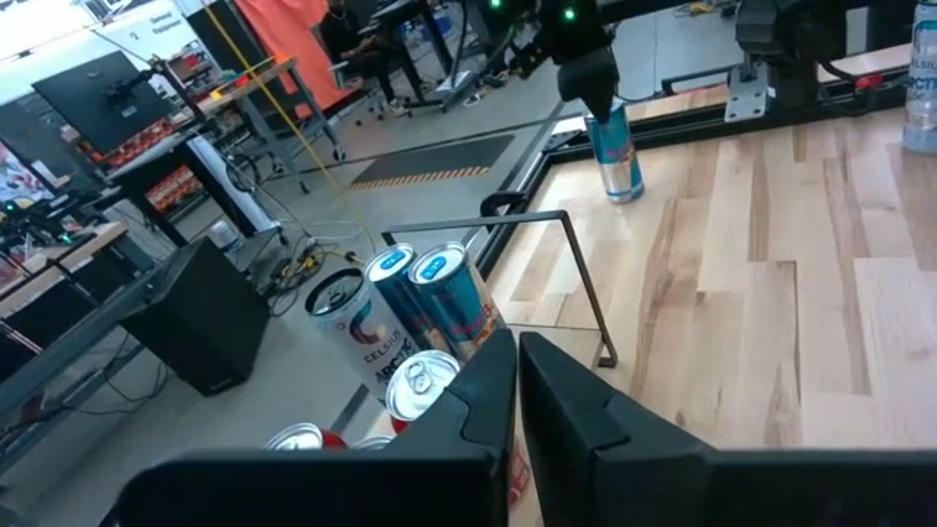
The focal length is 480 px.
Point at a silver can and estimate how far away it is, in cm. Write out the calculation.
Location: (359, 324)
Endpoints: (340, 351), (390, 310)
Apparent size = sqrt((390 - 340)^2 + (351 - 310)^2) = 65 px
Physical size ≈ 5.0 cm
Distance = focal length * physical size / apparent size = 480 * 5.0 / 65 = 36.9 cm
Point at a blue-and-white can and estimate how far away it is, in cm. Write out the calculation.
Location: (609, 133)
Endpoints: (596, 156), (633, 147)
Apparent size = sqrt((633 - 596)^2 + (156 - 147)^2) = 38 px
Physical size ≈ 4.8 cm
Distance = focal length * physical size / apparent size = 480 * 4.8 / 38 = 60.6 cm
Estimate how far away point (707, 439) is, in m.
0.370
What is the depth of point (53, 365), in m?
2.188
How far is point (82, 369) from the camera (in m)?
2.622
